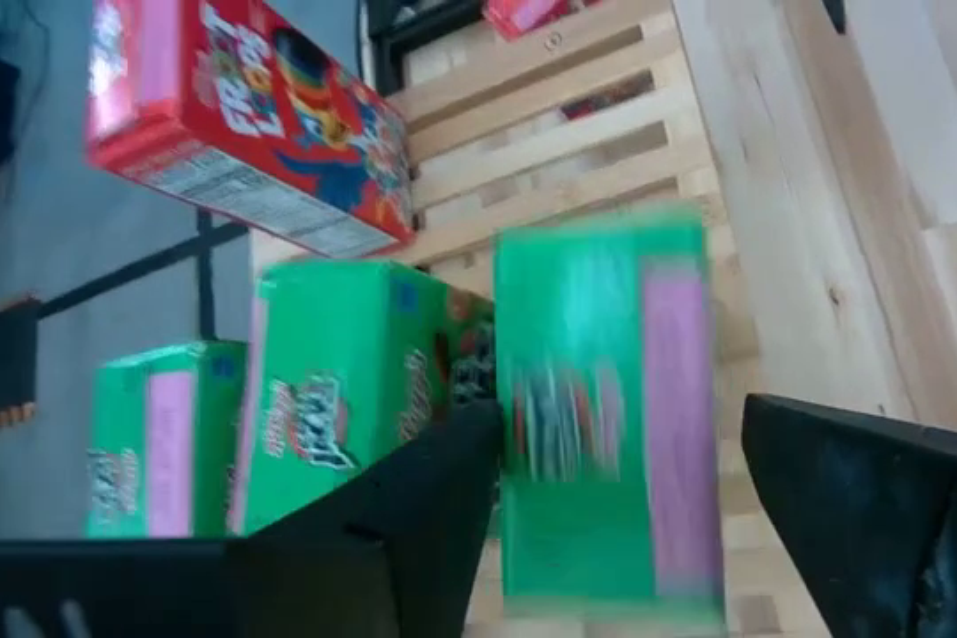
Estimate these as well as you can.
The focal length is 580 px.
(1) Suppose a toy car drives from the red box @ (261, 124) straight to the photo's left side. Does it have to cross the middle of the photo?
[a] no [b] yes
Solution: [a]
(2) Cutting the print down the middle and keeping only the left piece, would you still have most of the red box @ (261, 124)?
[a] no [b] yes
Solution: [b]
